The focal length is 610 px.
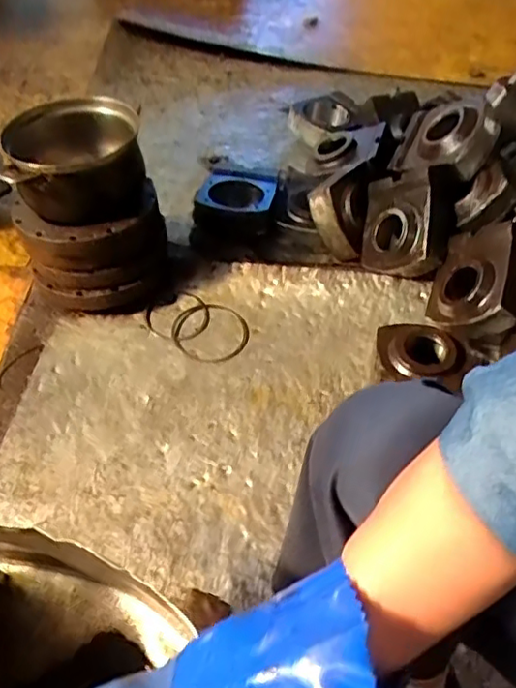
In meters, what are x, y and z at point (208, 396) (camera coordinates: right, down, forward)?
(-0.078, 0.083, 0.968)

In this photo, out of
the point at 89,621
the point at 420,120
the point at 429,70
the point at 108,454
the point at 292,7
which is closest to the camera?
the point at 89,621

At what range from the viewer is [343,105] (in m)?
1.308

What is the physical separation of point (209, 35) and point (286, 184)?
0.874 m

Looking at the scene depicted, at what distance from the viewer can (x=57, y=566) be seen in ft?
1.690

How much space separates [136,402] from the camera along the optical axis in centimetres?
95.7

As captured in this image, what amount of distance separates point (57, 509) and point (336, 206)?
25.87 inches

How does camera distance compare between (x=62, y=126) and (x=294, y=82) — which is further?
(x=294, y=82)

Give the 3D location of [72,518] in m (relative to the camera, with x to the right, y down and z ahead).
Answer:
(-0.256, 0.241, 0.844)

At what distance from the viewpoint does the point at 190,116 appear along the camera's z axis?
5.047 feet

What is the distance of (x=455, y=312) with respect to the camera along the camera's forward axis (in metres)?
0.930

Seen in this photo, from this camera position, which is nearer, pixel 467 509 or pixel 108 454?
pixel 467 509

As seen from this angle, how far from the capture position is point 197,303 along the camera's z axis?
41.95 inches

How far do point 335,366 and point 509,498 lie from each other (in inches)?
27.09

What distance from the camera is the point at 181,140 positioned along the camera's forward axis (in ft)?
4.848

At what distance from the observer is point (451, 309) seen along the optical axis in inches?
36.84

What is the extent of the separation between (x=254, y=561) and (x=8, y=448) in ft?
1.315

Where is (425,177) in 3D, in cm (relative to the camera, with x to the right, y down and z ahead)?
(25.7, -25.5, 94.7)

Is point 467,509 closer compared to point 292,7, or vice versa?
point 467,509

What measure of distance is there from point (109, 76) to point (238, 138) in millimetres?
538

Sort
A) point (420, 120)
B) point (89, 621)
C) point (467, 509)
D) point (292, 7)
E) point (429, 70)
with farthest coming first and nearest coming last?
point (292, 7) > point (429, 70) > point (420, 120) > point (89, 621) > point (467, 509)

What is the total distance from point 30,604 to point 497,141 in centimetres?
90.2

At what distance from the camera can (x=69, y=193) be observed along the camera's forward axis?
97.6 centimetres
